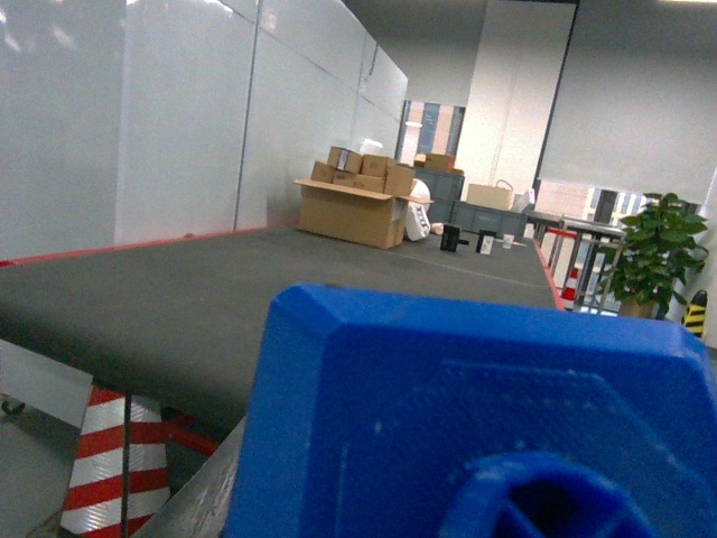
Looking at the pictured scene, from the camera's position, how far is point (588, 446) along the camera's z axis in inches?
2.90

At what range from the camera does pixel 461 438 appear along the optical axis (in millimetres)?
71

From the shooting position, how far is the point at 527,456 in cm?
7.0

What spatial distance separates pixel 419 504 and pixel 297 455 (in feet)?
0.07

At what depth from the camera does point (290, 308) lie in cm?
7.8

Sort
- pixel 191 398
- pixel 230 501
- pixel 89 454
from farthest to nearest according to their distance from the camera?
pixel 89 454, pixel 191 398, pixel 230 501

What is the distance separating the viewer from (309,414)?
0.07 m

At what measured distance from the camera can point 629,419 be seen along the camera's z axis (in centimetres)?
7.5

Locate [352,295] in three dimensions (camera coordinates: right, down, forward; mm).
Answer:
(-3, 3, 84)

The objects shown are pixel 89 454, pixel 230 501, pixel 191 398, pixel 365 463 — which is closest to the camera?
pixel 365 463

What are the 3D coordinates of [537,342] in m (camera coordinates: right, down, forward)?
(0.028, 0.011, 0.075)

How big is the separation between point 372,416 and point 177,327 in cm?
89.8

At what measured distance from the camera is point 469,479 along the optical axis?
67 mm

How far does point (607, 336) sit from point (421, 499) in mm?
43

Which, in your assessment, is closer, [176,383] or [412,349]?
[412,349]

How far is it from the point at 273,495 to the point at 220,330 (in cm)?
88.3

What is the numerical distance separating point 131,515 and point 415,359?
1427 millimetres

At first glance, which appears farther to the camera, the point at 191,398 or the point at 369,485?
the point at 191,398

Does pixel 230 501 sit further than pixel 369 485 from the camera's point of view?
Yes

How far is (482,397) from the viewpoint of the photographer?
0.241 ft

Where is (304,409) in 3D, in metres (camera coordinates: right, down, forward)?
(-0.010, 0.019, 0.067)

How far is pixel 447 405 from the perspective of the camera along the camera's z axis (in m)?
0.07

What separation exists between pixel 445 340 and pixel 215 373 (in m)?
0.74
